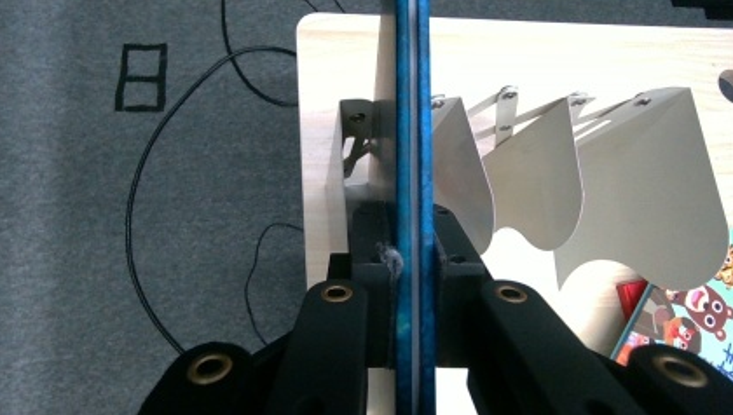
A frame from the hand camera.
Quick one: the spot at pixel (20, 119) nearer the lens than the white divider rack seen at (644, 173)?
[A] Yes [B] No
[B] No
